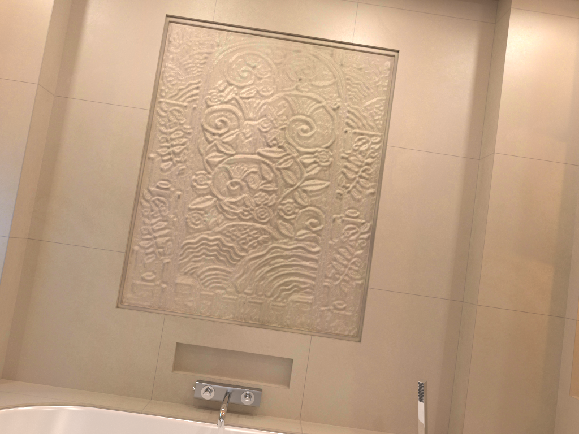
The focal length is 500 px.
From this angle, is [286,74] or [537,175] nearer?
[537,175]

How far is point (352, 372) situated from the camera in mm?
2167

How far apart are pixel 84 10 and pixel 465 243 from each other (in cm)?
200

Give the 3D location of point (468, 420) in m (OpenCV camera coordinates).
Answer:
(0.72, 0.82, 2.02)

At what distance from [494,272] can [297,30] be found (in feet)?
4.46

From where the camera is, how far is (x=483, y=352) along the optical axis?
2.04 metres

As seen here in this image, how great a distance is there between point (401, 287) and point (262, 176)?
2.58 ft

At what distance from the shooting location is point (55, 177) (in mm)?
2193

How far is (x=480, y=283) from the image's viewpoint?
2.06m

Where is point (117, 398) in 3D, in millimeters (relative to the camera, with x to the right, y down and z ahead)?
(-715, 755, 2083)

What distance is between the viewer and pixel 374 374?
217 centimetres

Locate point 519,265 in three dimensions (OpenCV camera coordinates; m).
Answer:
(0.95, 0.20, 2.07)

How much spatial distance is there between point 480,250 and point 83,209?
1.71 meters

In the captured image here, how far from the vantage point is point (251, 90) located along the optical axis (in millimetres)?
2277

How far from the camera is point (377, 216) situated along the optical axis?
7.30ft

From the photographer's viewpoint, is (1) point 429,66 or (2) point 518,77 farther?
(1) point 429,66

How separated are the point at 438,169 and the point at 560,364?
3.10 ft

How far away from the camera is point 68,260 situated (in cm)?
217

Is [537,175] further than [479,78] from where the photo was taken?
No

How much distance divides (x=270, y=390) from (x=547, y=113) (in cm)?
167

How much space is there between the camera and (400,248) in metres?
2.21
